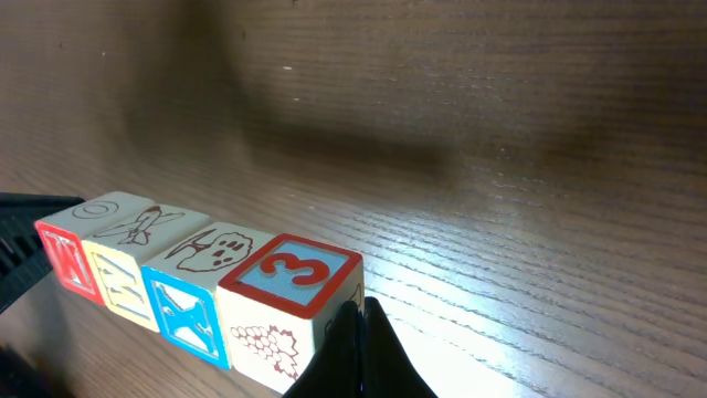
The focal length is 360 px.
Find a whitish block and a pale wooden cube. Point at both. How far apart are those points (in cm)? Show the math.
Whitish block: at (182, 274), depth ≈ 10.3 cm
Pale wooden cube: at (283, 292), depth ≈ 9.2 cm
Difference across the image ≈ 3.1 cm
Depth difference = 10.3 - 9.2 = 1.1 cm
Distance = √(difference across the image² + depth difference²) = √(3.1² + 1.1²) = 3.3 cm
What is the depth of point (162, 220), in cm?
13.3
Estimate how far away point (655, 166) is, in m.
0.125
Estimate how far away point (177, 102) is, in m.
0.233
